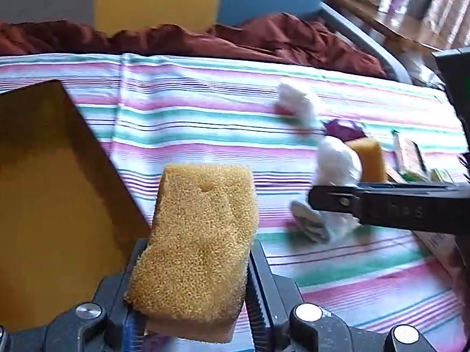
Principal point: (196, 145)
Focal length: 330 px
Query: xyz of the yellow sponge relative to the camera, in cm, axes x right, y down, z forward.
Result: (0.1, 2.7, 9.8)
